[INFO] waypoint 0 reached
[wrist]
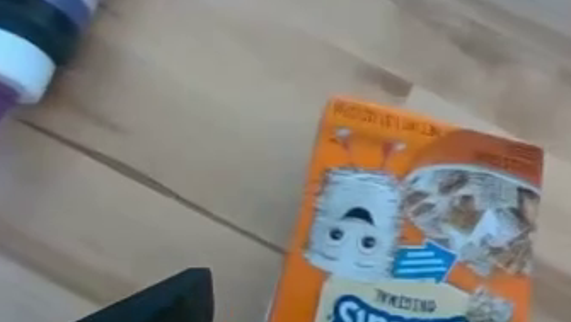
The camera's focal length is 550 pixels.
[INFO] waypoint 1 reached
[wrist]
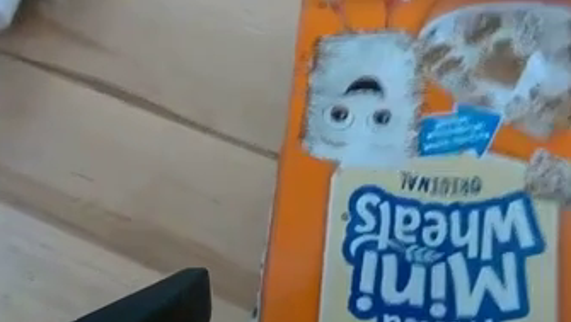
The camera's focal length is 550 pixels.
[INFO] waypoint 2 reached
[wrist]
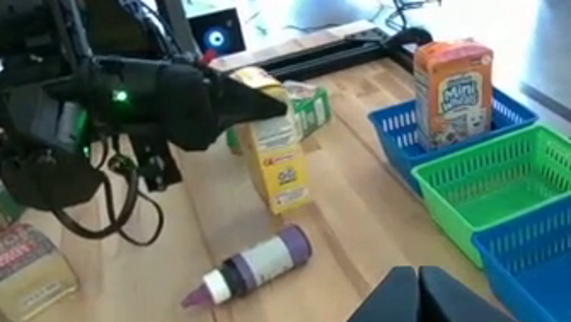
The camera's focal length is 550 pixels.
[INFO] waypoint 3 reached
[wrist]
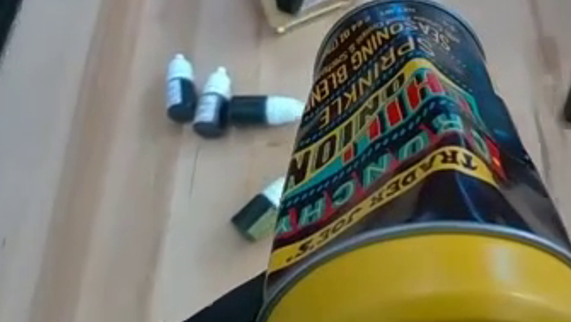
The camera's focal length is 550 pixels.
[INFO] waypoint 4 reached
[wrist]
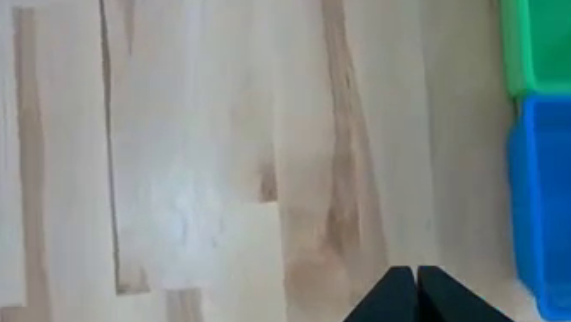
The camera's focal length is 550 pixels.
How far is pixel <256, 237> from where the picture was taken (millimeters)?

~306 mm.

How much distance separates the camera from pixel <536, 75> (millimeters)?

~314 mm.

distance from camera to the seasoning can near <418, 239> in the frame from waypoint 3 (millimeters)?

~64 mm.

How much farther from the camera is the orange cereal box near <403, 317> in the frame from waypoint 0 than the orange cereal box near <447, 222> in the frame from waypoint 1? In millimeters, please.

39 mm.

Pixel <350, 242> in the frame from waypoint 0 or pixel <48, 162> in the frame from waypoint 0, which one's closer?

Pixel <350, 242> in the frame from waypoint 0.

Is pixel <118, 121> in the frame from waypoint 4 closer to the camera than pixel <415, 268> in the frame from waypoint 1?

No.

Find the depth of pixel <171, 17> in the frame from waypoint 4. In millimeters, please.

~320 mm.

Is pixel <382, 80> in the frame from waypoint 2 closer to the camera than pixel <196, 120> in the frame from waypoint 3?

No.

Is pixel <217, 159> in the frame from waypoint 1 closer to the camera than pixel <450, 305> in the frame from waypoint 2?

No.

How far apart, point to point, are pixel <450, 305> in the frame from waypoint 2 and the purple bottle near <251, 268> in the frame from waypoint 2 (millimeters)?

~410 mm.

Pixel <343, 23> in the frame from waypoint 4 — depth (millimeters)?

~320 mm.

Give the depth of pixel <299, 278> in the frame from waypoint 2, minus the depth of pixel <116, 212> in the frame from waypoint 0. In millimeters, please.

291 mm.

